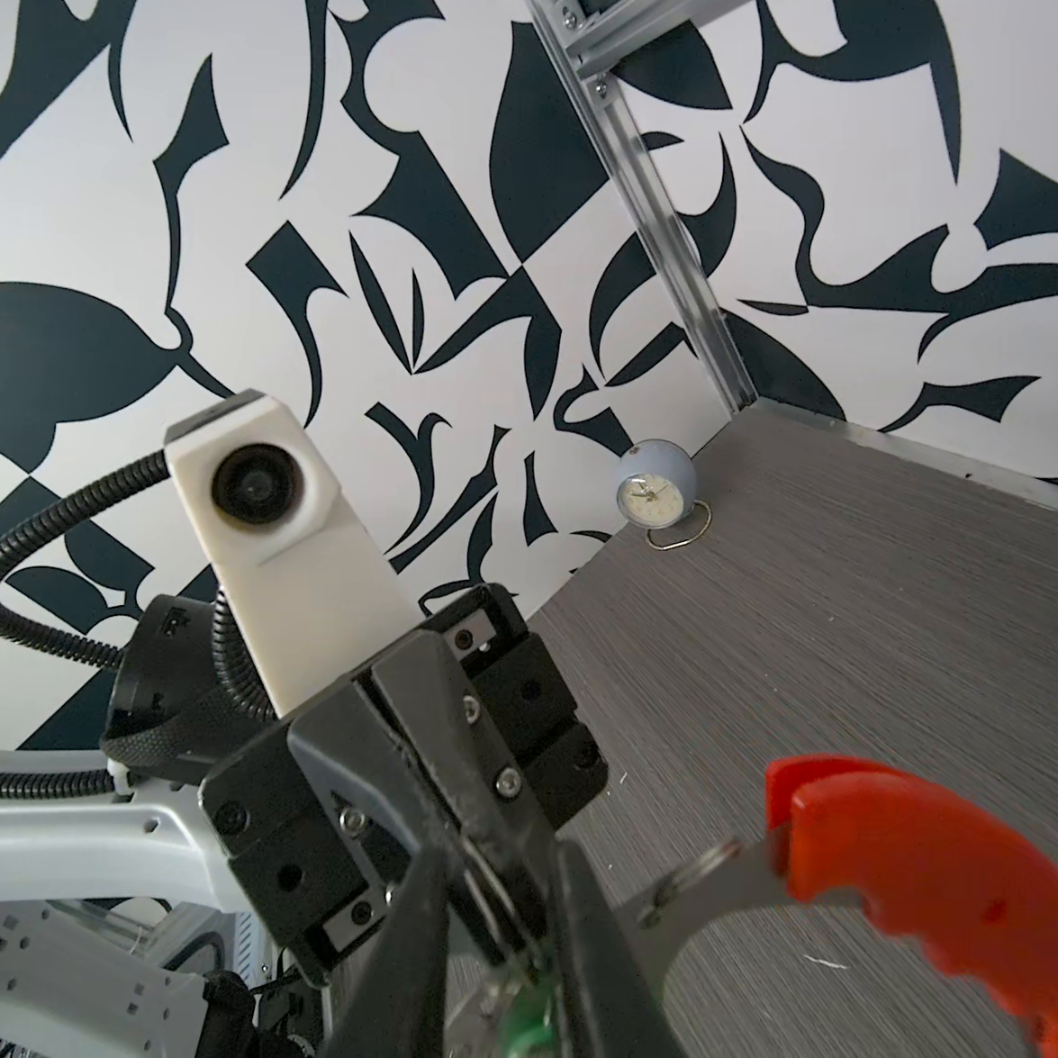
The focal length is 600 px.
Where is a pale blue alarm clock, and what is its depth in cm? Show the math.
Location: (657, 470)
Edge pixels: (619, 508), (697, 480)
Apparent span = sqrt((697 - 619)^2 + (508 - 480)^2) = 83 px
True span ≈ 8.5 cm
Depth = focal length * true span / apparent span = 600 * 8.5 / 83 = 61.4 cm
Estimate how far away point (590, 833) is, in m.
0.507
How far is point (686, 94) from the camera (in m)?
0.535
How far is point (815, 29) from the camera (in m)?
0.402
